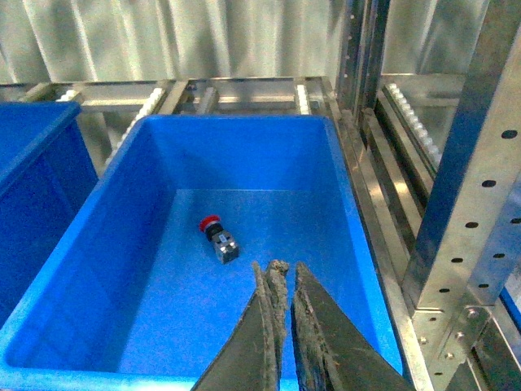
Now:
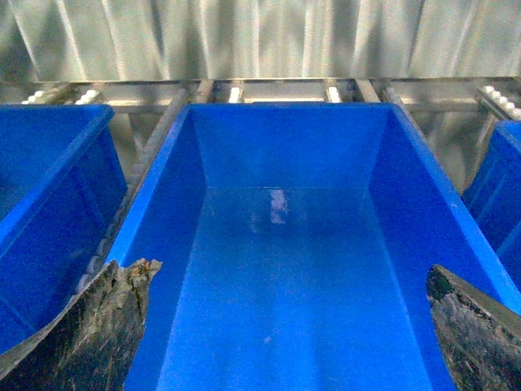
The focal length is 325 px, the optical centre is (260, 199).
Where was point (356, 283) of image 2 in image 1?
hidden
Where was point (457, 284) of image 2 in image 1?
on the gripper
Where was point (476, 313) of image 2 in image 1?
on the gripper
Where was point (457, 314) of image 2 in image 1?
on the gripper
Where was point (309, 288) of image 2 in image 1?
hidden
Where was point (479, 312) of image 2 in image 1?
on the gripper
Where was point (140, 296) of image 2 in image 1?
on the gripper
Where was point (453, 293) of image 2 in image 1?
on the gripper
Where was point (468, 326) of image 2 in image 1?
on the gripper
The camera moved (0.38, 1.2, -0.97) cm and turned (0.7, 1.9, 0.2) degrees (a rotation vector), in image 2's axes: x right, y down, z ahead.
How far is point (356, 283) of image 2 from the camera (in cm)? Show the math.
In image 1: hidden, so can't triangulate
Estimated depth ~ 48.0 cm
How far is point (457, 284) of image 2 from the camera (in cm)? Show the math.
In image 1: it moves with the camera, so can't triangulate
Estimated depth ~ 8.6 cm
